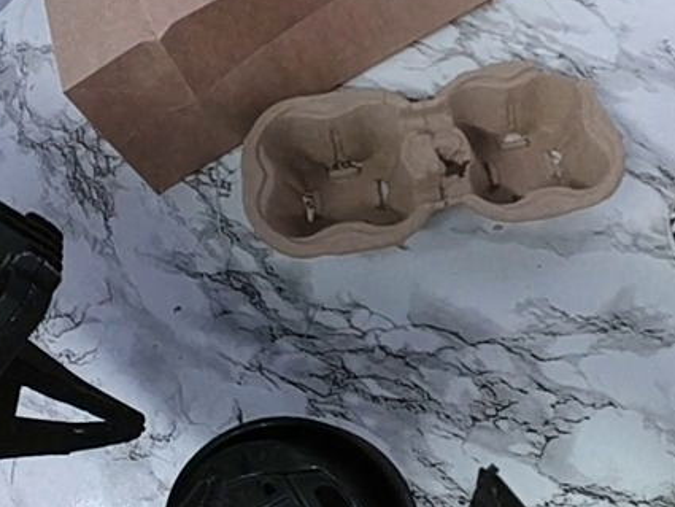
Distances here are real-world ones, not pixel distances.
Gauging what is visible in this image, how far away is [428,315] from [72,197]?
272mm

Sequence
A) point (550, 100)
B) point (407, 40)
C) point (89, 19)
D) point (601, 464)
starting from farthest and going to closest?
point (407, 40) > point (550, 100) > point (89, 19) > point (601, 464)

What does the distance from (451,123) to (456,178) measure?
4.0 centimetres

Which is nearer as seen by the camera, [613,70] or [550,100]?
[550,100]

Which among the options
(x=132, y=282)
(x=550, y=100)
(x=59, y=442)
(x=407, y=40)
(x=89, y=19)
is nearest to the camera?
(x=59, y=442)

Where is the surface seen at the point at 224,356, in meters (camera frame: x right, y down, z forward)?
(-0.066, 0.060, 0.312)

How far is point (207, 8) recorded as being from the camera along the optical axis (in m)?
0.262

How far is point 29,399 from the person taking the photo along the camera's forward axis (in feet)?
1.053

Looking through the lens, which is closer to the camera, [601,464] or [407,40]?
[601,464]

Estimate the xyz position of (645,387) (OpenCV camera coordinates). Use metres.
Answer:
(0.169, 0.075, 0.263)

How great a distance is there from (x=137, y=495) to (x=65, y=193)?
22.8 cm

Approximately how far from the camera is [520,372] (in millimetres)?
281

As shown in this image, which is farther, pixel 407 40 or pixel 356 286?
pixel 407 40

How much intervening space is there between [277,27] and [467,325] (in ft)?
0.679

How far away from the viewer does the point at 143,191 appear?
36.9cm

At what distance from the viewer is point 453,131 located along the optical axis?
0.297 m

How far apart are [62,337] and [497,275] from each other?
0.921ft

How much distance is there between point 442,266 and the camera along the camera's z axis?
0.311 m

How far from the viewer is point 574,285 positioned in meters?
0.293

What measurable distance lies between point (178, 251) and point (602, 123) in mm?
271

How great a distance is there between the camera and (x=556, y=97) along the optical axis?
310 millimetres

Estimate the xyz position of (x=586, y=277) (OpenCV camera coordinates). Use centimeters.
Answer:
(14.3, 1.5, 29.3)

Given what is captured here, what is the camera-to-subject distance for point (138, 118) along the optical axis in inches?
11.91
